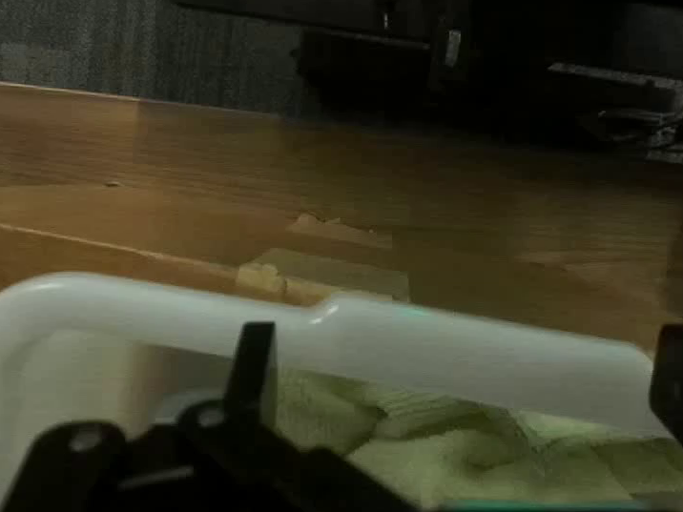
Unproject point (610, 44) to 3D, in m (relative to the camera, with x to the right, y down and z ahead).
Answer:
(0.158, -0.125, 0.414)

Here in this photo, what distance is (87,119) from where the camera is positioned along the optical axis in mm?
535

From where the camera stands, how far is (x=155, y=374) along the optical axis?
26.7 cm

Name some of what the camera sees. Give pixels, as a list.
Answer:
- green cloth (465, 454)

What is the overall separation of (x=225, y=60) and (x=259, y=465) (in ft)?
3.94

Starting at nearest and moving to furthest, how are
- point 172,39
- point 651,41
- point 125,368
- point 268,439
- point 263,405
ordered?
1. point 268,439
2. point 263,405
3. point 125,368
4. point 651,41
5. point 172,39

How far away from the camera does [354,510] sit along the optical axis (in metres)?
0.09

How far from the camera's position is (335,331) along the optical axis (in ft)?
0.57

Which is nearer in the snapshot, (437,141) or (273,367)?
(273,367)

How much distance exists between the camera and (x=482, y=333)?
0.575ft

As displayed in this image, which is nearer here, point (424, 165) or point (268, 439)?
point (268, 439)

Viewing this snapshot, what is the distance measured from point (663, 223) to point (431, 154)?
17.9cm

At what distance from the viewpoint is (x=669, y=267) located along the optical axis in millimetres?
527

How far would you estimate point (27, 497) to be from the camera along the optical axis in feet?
0.31

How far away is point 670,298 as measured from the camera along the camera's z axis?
1.736 feet

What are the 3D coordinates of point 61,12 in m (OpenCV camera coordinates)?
(-0.500, -0.435, 1.241)

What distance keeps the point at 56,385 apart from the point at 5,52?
1.23m

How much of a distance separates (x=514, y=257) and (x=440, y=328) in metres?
0.38
